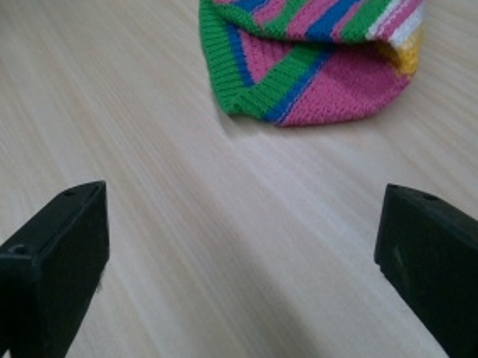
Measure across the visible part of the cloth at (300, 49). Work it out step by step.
Real size: about 11.5 cm
Edges: (204, 49), (418, 49)
Size in the image = 418 - 204 = 214 px
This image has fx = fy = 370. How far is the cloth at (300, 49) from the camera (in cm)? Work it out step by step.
Distance from the camera = focal length * real size / size in the image = 370 * 11.5 / 214 = 19.9 cm
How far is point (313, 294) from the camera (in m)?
0.154
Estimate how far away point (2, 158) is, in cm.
21.0
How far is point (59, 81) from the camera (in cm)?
23.1
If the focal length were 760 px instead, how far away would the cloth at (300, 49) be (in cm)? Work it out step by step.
Distance from the camera = focal length * real size / size in the image = 760 * 11.5 / 214 = 40.8 cm
